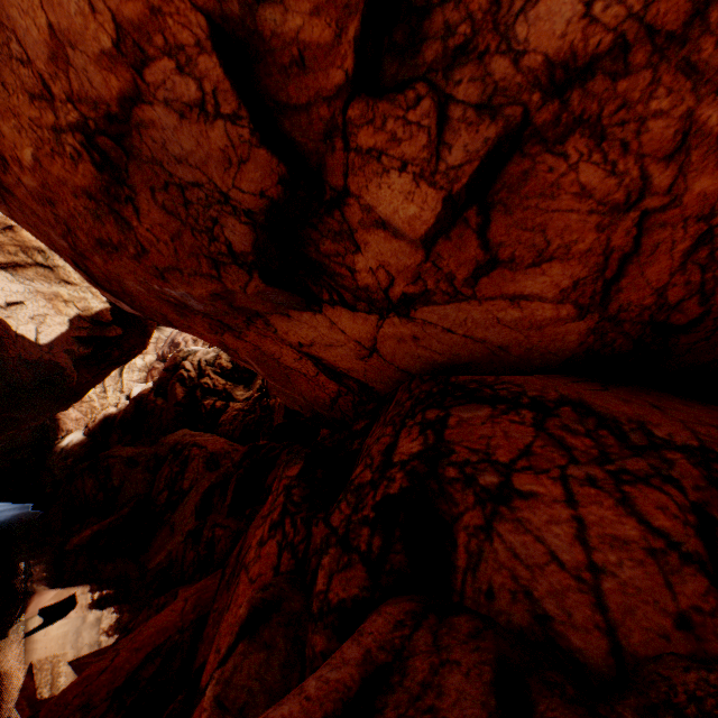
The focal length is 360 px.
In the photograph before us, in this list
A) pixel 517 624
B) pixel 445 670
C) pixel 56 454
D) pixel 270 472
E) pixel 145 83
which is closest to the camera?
pixel 445 670

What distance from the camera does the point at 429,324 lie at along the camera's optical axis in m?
7.28

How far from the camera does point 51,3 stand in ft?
16.5

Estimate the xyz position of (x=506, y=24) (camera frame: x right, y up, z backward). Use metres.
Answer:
(1.63, 3.70, -3.96)

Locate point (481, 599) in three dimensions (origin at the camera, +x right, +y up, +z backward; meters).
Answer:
(1.27, -2.49, -3.71)

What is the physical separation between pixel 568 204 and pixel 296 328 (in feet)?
21.0

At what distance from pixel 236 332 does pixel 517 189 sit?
839 cm

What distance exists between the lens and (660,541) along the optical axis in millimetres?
3311

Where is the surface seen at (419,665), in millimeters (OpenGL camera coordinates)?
(457, -2334, -2730)

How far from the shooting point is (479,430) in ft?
16.3

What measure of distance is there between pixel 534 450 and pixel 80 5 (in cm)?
839

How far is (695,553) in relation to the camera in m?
3.21

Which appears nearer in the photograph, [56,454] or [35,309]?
[35,309]

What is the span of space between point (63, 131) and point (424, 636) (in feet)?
31.7

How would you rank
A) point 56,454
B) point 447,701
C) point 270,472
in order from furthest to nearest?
1. point 56,454
2. point 270,472
3. point 447,701

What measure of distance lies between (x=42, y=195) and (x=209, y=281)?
4204mm

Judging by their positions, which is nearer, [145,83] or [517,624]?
[517,624]

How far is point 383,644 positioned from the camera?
301 centimetres

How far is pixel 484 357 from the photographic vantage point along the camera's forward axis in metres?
7.19

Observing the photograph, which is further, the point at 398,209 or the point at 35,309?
the point at 35,309

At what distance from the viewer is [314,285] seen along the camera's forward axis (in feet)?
26.0

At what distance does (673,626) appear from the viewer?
3041 millimetres

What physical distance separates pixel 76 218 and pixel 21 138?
1.58 meters
